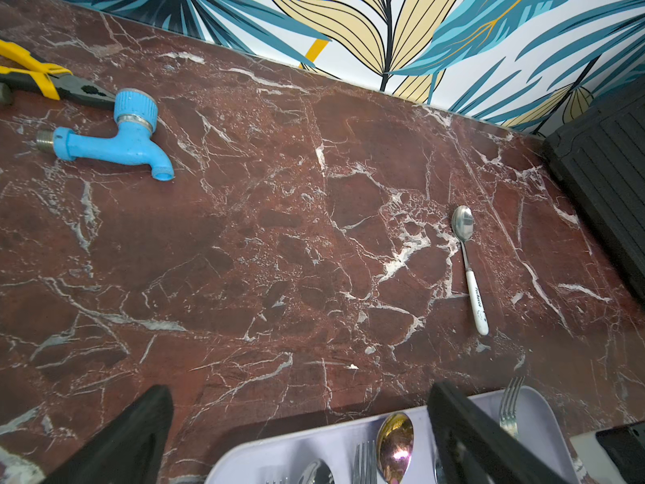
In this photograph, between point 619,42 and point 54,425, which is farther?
point 619,42

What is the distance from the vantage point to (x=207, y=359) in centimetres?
22.3

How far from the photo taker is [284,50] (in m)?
0.428

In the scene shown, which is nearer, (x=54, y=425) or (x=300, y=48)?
(x=54, y=425)

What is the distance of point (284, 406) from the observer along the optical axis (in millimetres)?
234

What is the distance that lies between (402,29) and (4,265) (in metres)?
0.555

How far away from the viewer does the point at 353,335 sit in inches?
11.28

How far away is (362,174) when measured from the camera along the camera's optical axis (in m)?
0.387

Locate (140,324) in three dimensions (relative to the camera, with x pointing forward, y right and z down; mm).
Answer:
(213, -152, 64)

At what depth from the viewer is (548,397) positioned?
1.182 feet

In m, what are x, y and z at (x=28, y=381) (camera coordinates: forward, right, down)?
(0.173, -0.206, 0.092)

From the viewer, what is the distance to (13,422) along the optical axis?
0.535ft

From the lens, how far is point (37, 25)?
10.94 inches

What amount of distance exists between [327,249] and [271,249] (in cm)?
6.6

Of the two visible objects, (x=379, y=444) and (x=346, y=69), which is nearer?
(x=379, y=444)

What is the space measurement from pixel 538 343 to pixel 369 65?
18.55 inches

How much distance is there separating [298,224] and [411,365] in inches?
7.45

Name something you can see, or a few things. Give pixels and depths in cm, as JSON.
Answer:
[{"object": "blue tap", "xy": [116, 142], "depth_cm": 23.9}, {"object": "white-handled spoon", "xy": [477, 302], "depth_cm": 36.4}]
